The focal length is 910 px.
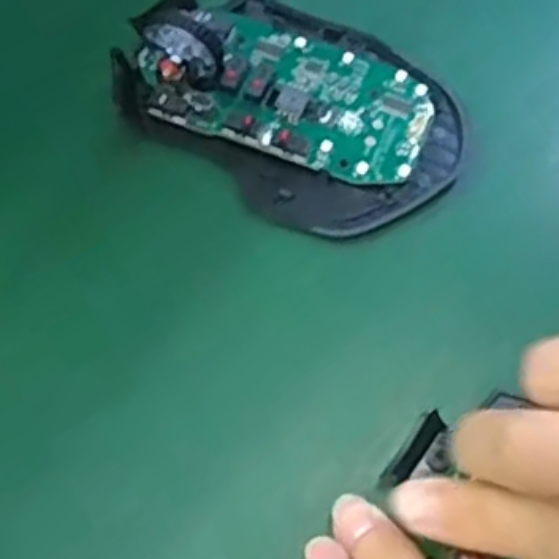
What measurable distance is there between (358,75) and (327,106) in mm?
17

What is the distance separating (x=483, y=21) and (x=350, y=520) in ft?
0.68

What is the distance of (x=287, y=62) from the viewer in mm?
306

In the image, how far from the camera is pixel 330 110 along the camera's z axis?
0.980ft

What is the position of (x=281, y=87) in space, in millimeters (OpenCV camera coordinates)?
(1, -64, 302)

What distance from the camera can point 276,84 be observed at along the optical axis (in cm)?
30.2

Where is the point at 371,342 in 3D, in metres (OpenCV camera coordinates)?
(0.045, 0.030, 0.444)

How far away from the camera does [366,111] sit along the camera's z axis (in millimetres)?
299

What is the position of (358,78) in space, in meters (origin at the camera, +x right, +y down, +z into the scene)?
(0.027, -0.068, 0.303)

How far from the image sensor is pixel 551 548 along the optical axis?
205 millimetres

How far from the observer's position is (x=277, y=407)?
18.42 inches

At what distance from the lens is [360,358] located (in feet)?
1.47

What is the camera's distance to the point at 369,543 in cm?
23.7

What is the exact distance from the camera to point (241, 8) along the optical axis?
0.32m
